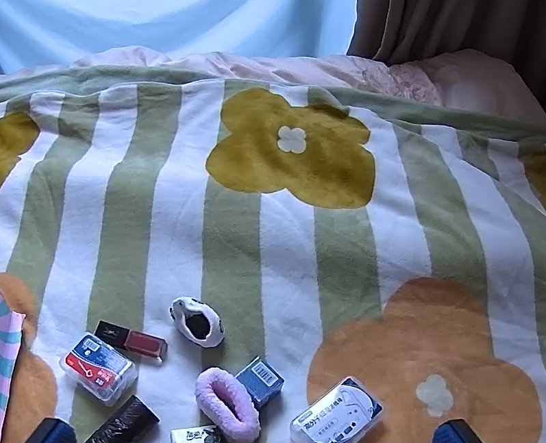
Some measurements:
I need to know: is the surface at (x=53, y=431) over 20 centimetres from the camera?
No.

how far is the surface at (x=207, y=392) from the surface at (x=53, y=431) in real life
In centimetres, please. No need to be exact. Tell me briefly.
Looks like 25 centimetres.

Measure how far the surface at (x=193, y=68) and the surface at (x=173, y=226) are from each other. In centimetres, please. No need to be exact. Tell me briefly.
It's about 33 centimetres.

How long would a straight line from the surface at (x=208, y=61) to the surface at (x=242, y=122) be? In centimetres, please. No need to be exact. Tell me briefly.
It comes to 19 centimetres.

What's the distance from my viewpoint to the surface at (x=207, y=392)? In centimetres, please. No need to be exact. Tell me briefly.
Close to 33 centimetres.

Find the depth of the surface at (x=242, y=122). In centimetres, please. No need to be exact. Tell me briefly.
58 centimetres from the camera.

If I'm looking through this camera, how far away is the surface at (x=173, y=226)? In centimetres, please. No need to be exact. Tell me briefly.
Estimated at 47 centimetres.

